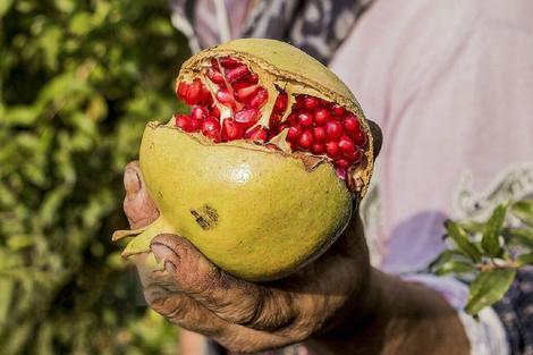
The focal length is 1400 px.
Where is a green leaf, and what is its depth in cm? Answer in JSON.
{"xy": [493, 231], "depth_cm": 69.3}
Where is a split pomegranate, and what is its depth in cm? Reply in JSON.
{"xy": [255, 159], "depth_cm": 59.7}
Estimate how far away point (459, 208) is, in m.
0.792
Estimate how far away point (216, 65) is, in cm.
65.5
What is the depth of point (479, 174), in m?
0.792
